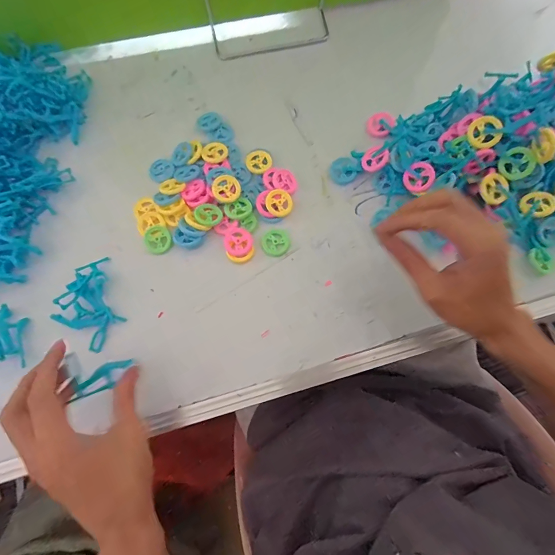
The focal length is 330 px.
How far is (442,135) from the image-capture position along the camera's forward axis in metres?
0.364

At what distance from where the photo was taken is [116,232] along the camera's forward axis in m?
0.368

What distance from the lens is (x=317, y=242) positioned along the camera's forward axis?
361 millimetres

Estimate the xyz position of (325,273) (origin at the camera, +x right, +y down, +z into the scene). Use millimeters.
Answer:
(50, -5, 349)

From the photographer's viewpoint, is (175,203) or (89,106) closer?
(175,203)

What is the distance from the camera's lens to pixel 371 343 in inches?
12.84

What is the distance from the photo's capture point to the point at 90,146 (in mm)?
392

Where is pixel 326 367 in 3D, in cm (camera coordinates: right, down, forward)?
(4.9, 8.9, 32.9)

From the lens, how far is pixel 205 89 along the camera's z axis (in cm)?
41.9

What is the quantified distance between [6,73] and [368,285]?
0.459 m

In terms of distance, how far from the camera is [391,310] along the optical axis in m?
0.326

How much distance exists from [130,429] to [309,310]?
7.49 inches

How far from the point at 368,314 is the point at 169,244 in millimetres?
221

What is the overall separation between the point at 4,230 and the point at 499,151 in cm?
49.7

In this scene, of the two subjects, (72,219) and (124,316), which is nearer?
(124,316)

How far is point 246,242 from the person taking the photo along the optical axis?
0.353 meters

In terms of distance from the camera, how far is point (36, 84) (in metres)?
0.367

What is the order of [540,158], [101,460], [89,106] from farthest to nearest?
[89,106]
[540,158]
[101,460]

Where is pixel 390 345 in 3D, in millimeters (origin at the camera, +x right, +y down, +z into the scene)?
(109, 66, 320)

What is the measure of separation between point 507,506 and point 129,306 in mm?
381

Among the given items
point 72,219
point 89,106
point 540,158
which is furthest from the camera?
point 89,106

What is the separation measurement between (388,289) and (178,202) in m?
0.242
